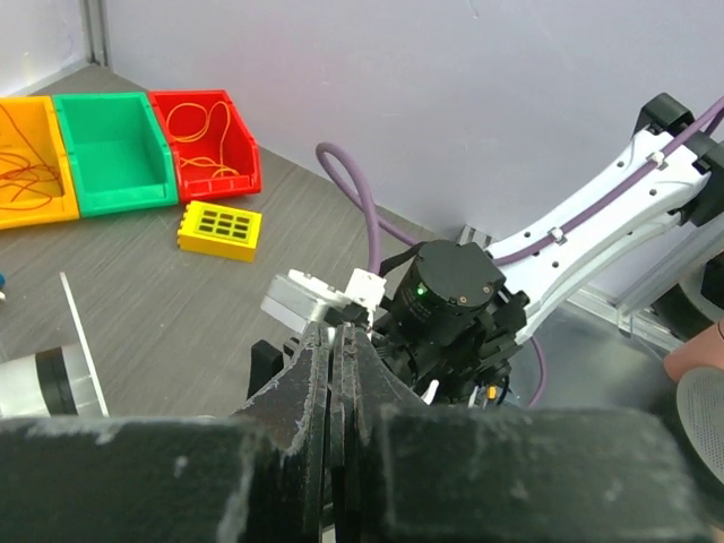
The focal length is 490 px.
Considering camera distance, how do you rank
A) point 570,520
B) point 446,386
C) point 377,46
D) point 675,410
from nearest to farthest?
point 570,520 < point 446,386 < point 675,410 < point 377,46

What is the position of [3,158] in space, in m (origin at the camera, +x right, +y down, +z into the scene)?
(-0.481, -0.151, 0.635)

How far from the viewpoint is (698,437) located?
0.593 meters

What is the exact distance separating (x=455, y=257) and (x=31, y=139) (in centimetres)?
61.3

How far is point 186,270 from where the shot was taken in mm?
622

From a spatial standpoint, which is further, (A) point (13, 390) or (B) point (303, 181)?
(B) point (303, 181)

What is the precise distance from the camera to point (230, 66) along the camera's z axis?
2.600ft

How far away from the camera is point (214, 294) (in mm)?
613

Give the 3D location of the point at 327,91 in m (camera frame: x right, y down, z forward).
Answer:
(-0.054, -0.282, 0.762)

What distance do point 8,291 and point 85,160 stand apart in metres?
0.237

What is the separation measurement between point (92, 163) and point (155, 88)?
0.856 feet

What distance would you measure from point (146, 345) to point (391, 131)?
0.477m

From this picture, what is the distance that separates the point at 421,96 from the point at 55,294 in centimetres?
54.8

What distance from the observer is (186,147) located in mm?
757

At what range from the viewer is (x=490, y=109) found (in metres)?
0.694

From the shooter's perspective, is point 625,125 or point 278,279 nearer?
point 278,279

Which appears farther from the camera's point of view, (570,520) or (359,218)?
(359,218)

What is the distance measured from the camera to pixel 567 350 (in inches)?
28.78

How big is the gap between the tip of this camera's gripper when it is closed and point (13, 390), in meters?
0.325

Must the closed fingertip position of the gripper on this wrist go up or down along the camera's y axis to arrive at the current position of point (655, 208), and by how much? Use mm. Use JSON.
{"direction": "up", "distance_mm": 70}

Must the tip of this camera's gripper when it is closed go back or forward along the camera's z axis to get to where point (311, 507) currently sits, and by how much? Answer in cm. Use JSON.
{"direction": "back", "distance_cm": 9.4}

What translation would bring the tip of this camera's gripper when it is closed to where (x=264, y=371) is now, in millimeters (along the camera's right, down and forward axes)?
(-57, 47, 170)

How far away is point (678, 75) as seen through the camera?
0.588 metres

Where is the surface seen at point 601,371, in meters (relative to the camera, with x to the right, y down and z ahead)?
(0.350, 0.147, 0.723)

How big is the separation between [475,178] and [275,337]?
1.326 feet

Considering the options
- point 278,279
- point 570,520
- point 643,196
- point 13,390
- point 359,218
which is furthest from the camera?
point 359,218

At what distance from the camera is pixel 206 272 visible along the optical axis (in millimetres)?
630
